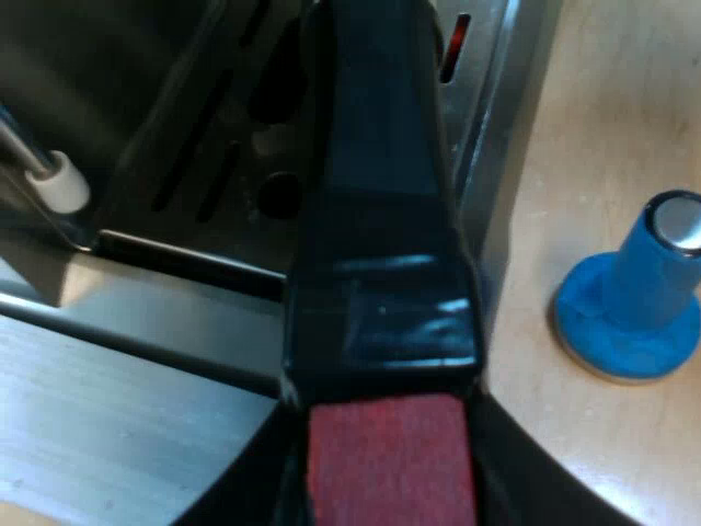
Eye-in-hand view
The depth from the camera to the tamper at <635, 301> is 21.8 centimetres.
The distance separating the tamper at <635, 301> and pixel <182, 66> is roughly 18.3 centimetres.
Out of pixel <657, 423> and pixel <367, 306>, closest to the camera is pixel <367, 306>.
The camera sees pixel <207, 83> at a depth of 25.0 centimetres.
